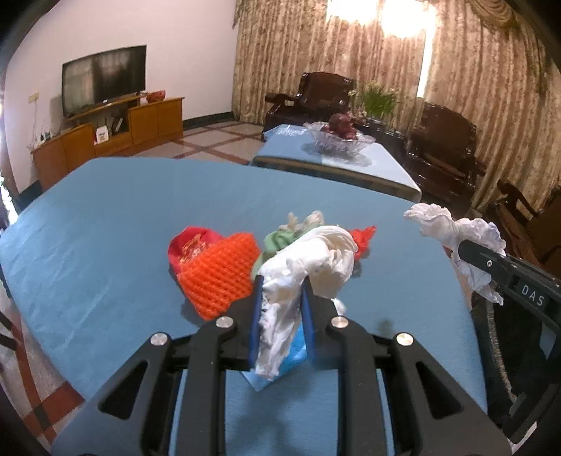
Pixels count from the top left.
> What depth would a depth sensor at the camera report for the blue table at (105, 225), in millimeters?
332 millimetres
